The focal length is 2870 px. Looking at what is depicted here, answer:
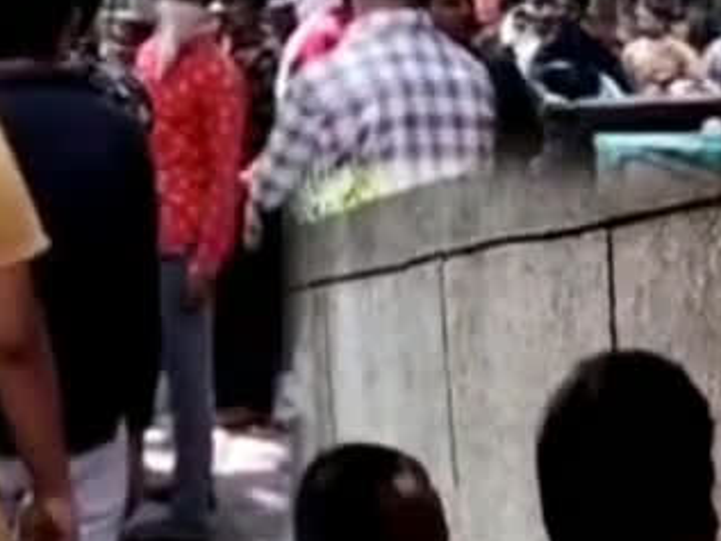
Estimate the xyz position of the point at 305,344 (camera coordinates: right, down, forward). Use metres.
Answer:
(-0.15, 0.21, 8.16)

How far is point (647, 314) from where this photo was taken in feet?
15.7

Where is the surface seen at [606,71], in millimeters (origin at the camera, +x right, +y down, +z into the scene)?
(1217, -986, 14254)

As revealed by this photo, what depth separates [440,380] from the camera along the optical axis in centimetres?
650

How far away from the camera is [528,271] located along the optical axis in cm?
558

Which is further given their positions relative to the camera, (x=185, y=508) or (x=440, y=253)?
(x=185, y=508)

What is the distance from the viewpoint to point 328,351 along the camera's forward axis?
25.1 ft

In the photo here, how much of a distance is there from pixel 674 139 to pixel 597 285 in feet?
5.18

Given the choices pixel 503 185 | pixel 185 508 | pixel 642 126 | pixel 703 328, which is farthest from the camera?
pixel 185 508

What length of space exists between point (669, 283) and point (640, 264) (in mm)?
160

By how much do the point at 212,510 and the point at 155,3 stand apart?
1.69 m

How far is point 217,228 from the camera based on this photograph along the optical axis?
8.60 metres

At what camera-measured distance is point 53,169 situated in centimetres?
551

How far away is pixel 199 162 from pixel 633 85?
6.99m

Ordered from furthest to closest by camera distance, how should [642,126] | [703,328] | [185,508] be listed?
[185,508] > [642,126] > [703,328]

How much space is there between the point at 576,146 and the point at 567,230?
1379mm

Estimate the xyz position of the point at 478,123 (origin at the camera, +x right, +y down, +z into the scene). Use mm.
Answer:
(218, -270, 5290)

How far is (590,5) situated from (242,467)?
1183cm

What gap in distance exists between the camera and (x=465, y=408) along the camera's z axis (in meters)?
6.24

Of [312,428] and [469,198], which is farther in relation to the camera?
[312,428]

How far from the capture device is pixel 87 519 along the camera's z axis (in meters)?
5.40

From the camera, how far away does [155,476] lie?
31.6 feet
